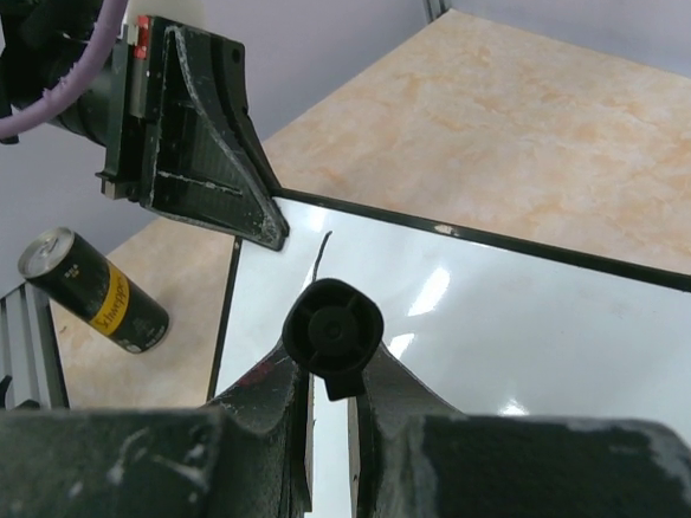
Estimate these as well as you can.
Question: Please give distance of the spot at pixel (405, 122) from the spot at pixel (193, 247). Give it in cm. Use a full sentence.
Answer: The 3D distance between the spot at pixel (405, 122) and the spot at pixel (193, 247) comes to 30.2 cm.

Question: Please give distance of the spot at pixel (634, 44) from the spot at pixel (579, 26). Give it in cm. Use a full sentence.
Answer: The 3D distance between the spot at pixel (634, 44) and the spot at pixel (579, 26) comes to 7.2 cm.

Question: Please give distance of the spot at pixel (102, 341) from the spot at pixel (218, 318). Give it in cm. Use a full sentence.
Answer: The 3D distance between the spot at pixel (102, 341) and the spot at pixel (218, 318) comes to 15.0 cm.

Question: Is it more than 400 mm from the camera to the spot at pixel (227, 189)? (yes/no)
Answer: No.

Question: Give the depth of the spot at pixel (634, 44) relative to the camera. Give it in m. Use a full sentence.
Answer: Looking through the camera, the spot at pixel (634, 44) is about 0.506 m away.

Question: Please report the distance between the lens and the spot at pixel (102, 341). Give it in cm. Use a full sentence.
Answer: Looking through the camera, the spot at pixel (102, 341) is about 52.1 cm away.

